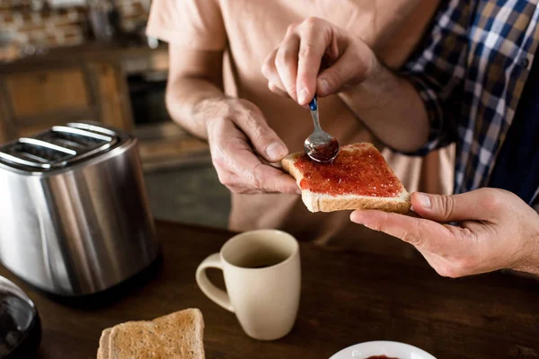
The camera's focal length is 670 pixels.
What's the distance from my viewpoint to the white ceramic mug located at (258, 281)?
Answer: Approximately 0.602 m.
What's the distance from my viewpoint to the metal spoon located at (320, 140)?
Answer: Approximately 0.645 m.
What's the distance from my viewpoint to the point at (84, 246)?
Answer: Approximately 0.667 m.
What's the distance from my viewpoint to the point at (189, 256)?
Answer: Approximately 0.760 m.
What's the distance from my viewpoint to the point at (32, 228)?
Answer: Approximately 0.667 m.
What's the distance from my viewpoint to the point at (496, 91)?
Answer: Approximately 0.749 m.
